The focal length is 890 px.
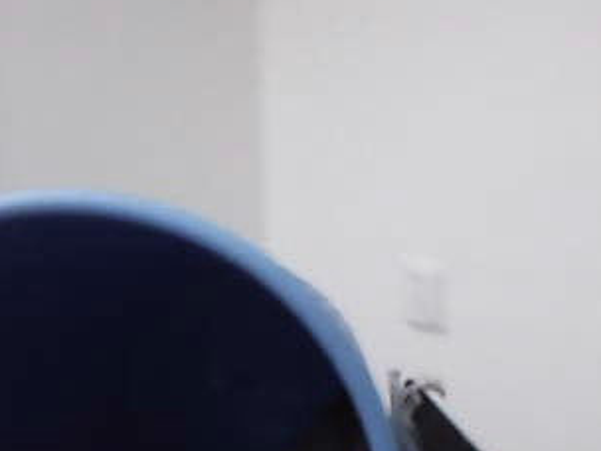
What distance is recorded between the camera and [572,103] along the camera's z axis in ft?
3.477

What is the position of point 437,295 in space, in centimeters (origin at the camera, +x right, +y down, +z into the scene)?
(19.3, 9.9, 123.9)

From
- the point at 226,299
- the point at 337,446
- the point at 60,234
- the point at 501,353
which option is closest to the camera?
the point at 337,446

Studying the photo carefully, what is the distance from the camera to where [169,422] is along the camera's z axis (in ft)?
0.579

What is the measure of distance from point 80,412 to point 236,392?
0.093 ft

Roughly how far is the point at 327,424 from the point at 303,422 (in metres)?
0.057

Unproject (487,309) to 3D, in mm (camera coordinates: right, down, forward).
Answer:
(250, 113, 1175)

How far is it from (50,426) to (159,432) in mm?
22

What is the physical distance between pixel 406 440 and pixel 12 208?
0.194 ft

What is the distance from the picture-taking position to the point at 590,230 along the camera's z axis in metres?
1.045

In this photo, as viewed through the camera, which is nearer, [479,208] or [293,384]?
[293,384]

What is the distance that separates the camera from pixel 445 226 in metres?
1.226

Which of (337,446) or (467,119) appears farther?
(467,119)

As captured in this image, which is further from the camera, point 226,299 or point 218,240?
point 226,299

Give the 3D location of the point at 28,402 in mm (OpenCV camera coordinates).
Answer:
(-46, 30, 157)

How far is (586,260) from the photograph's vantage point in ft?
3.451

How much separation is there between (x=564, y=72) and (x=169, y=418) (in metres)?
0.984

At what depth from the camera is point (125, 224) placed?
0.445 ft

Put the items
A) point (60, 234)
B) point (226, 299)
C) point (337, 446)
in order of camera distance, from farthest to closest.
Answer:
point (226, 299), point (60, 234), point (337, 446)

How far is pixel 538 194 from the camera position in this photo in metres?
1.102

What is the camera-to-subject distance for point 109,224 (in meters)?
0.133

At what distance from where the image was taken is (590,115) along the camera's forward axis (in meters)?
1.041
